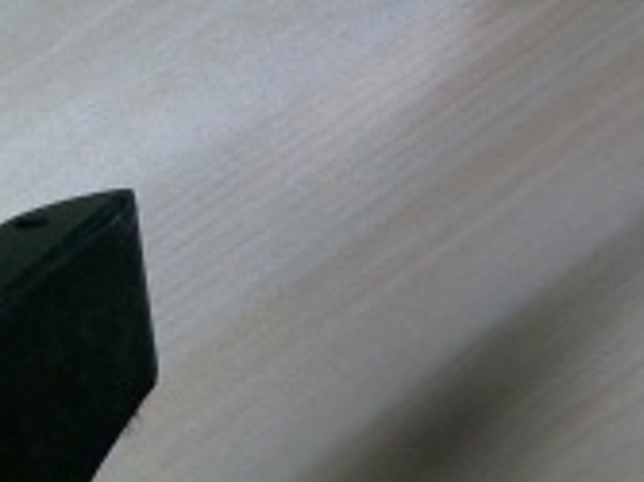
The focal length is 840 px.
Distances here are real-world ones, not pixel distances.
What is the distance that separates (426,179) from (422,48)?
2.7cm

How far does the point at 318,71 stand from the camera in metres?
0.16

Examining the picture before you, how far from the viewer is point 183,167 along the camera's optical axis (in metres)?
0.16

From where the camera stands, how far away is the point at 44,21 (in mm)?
172

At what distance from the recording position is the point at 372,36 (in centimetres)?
16.4

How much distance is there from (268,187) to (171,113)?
0.02 m

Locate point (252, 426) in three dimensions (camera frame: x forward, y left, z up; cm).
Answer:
(15.3, 1.1, -3.2)

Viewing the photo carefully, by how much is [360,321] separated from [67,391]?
77 mm

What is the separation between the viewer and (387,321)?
0.503 ft

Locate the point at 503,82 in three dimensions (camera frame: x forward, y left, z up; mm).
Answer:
(159, -35, 31)

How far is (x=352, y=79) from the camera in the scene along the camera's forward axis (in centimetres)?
16.3

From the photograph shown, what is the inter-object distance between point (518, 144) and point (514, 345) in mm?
38

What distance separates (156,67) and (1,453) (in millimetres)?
106

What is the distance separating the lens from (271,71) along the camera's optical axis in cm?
16.5

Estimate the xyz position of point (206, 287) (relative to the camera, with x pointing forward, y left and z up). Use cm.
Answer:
(15.8, 2.0, -0.8)

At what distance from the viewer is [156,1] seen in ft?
0.56

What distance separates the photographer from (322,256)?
6.18 inches

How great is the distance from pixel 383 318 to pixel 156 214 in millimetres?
46
